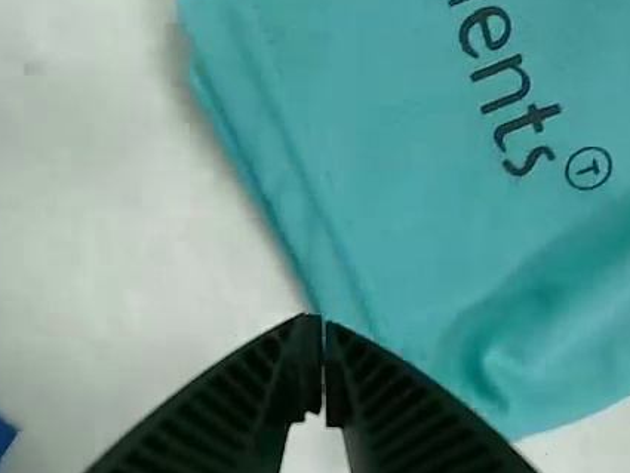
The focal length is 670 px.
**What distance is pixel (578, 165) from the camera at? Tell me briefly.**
Roughly 0.182 metres from the viewpoint.

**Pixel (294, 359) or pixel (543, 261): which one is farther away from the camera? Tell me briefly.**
Pixel (543, 261), I'd say.

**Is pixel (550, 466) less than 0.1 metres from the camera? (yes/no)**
No.

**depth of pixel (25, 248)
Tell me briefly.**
Around 0.201 metres.

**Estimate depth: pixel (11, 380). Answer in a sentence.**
It's roughly 0.217 metres from the lens.

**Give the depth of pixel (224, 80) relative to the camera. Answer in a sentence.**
I'd say 0.180 metres.

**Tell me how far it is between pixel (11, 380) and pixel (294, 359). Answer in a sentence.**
They're about 0.136 metres apart.

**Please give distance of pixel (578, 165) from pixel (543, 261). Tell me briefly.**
Estimated: 0.030 metres.

